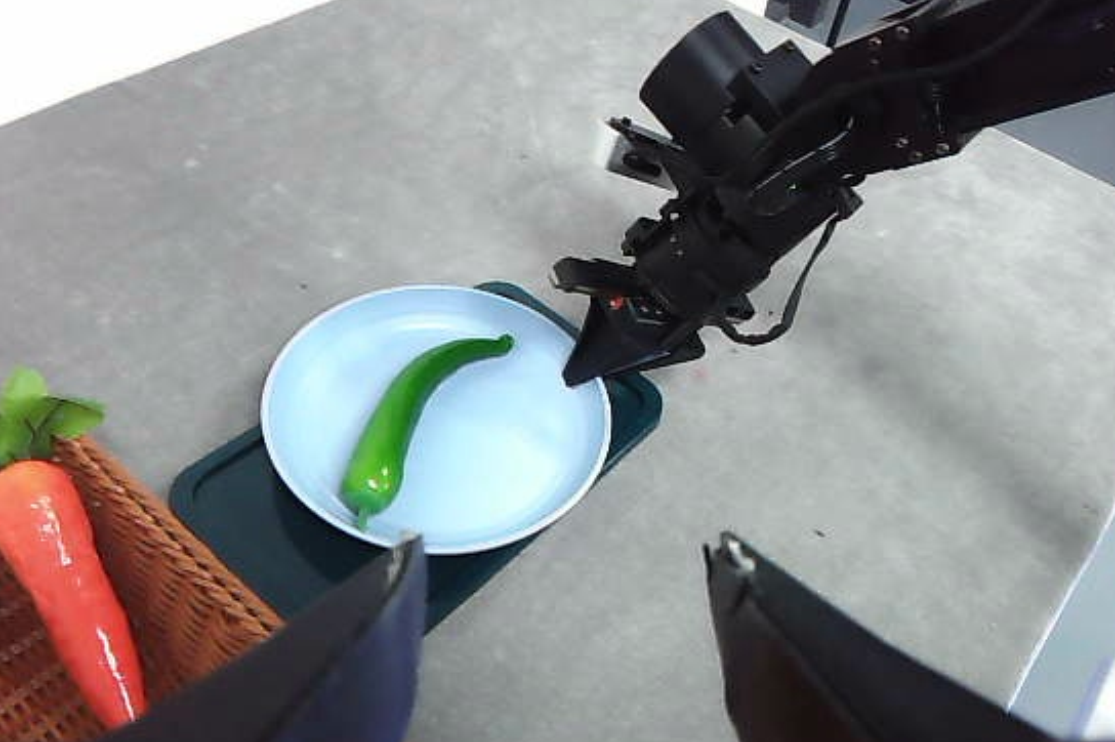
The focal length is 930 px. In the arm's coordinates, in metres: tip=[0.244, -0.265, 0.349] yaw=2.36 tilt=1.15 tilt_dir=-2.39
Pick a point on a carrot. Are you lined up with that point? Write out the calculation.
Carrot: pixel (66, 564)
Going straight down, the gripper lands: below the image
Error right in the image: about -0.205 m
Error up in the image: about 0.167 m
Image right, in the arm's axes = (cos(yaw), sin(yaw)) = (cos(2.36), sin(2.36)) = (-0.710, 0.704)
Image up, in the arm's axes = (-sin(yaw), cos(yaw)) = (-0.704, -0.710)
Move = error right * image right + error up * image up = -0.205 * (-0.710, 0.704) + 0.167 * (-0.704, -0.710) = (0.028, -0.263) m
Target = tip + move = (0.244, -0.265) + (0.028, -0.263) = (0.272, -0.528) m
Length of the move = sqrt(0.028^2 + (-0.263)^2) = 0.264 m
Lined up (within 0.02 m)? 0.264 >= 0.02, so no
